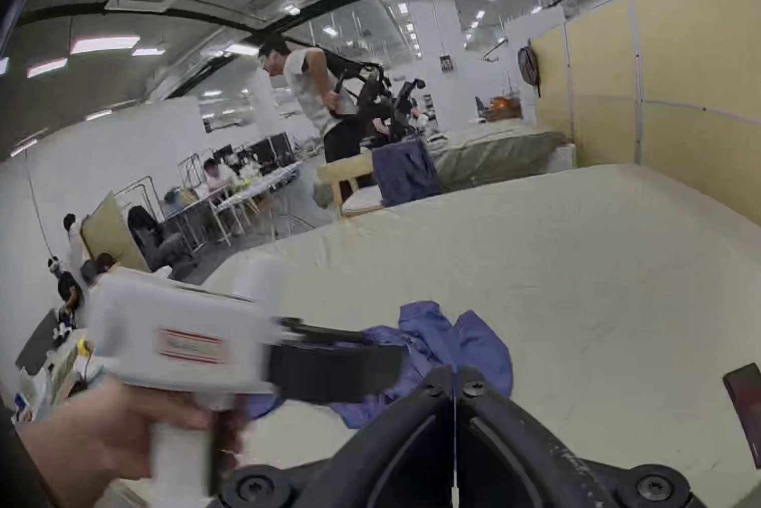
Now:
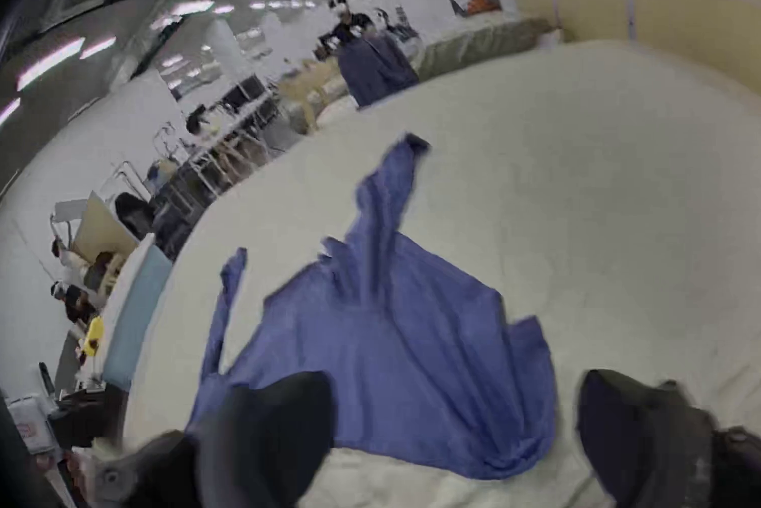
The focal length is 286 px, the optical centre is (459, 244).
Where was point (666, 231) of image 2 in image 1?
[642, 360]
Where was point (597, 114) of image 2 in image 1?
[598, 250]
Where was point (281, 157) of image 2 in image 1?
[307, 233]
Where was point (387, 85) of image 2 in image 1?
[412, 187]
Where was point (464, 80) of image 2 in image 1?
[485, 197]
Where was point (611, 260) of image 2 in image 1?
[595, 384]
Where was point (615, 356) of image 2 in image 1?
[591, 456]
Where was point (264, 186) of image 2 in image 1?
[290, 260]
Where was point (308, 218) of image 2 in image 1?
[336, 307]
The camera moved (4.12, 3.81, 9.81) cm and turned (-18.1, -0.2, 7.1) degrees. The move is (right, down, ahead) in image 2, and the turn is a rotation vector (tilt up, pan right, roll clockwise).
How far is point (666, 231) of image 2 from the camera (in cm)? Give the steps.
Match in image 1: (642, 360)
Lens distortion: too large to triangulate
Estimated depth ≈ 28.7 cm
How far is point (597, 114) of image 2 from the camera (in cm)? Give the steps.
Match in image 1: (598, 250)
Lens distortion: too large to triangulate
Estimated depth ≈ 48.5 cm
